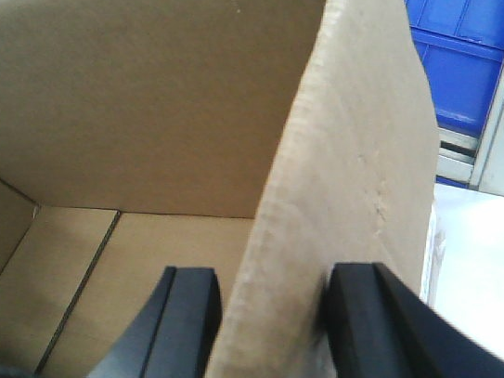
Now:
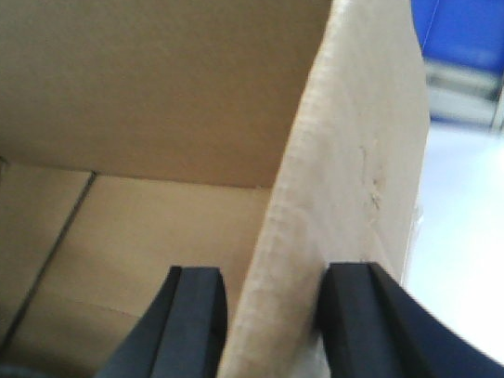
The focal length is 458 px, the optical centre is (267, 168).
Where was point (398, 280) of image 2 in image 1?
hidden
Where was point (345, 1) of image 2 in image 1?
moved
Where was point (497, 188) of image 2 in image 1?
[474, 240]
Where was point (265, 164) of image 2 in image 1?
hidden
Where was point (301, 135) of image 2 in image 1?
moved
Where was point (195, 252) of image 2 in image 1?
hidden
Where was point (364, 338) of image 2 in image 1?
on the gripper
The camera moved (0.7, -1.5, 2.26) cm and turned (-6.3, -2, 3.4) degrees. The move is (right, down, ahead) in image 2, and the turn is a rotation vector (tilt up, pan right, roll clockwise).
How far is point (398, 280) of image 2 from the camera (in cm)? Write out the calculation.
Same point in image 1: hidden, so can't triangulate
Depth by eye ≈ 22.1 cm
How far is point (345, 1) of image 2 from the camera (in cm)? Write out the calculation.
Same point in image 1: it moved, so can't triangulate
Depth by eye ≈ 12.1 cm
